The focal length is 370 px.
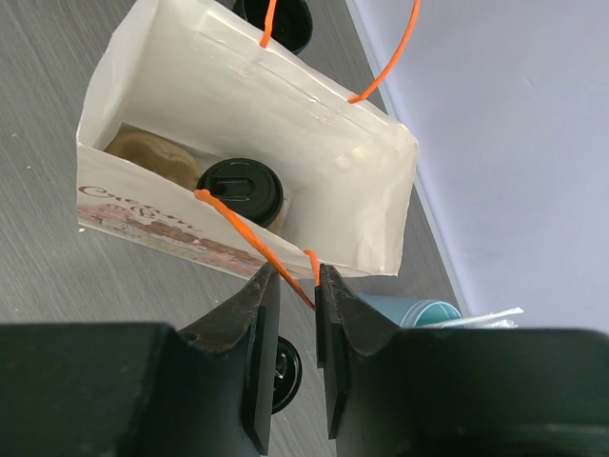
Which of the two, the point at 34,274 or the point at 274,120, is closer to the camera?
the point at 274,120

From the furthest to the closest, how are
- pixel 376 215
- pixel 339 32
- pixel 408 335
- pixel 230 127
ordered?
1. pixel 339 32
2. pixel 230 127
3. pixel 376 215
4. pixel 408 335

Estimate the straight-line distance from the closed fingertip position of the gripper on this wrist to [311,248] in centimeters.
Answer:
22.5

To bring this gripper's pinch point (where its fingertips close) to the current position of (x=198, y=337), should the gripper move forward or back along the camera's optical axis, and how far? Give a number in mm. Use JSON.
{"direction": "back", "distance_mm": 76}

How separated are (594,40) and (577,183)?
0.179m

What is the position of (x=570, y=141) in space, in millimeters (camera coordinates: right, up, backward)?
(357, 117, -497)

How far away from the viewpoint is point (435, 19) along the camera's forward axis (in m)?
0.572

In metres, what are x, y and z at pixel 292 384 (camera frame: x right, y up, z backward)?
(-0.015, -0.179, -0.427)

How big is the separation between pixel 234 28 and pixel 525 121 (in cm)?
46.7

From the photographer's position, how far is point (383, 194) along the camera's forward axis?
30.9 cm

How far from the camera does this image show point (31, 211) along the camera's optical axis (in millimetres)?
380

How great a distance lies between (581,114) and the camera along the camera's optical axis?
1.564ft

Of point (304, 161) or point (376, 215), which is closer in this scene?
point (376, 215)

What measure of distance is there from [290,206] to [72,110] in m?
0.266

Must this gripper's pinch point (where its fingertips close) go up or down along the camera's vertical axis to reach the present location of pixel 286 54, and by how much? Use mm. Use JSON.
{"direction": "up", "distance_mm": 134}

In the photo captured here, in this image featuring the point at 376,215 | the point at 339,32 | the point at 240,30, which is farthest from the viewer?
the point at 339,32

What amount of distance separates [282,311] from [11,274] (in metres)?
0.308

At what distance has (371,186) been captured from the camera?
0.324 metres

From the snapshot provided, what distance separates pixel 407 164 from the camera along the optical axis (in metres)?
0.298

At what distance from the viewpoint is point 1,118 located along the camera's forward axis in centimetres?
37.5

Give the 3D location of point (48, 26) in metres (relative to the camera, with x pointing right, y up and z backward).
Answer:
(-0.281, 0.220, -0.403)

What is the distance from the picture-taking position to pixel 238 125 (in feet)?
1.129

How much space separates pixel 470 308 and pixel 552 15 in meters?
0.508

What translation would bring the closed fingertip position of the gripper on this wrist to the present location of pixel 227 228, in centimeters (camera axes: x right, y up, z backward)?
(-4.8, 1.7, -9.4)

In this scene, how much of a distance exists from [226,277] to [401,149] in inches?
11.12

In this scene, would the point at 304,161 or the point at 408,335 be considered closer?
the point at 408,335

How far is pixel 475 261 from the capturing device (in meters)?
0.692
